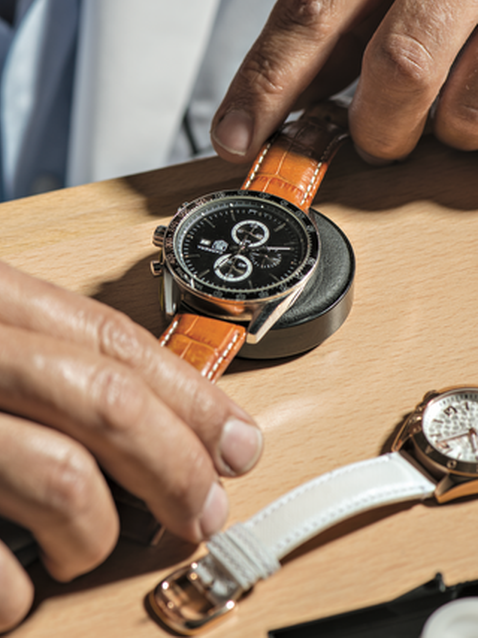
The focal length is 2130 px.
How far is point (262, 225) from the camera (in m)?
0.587
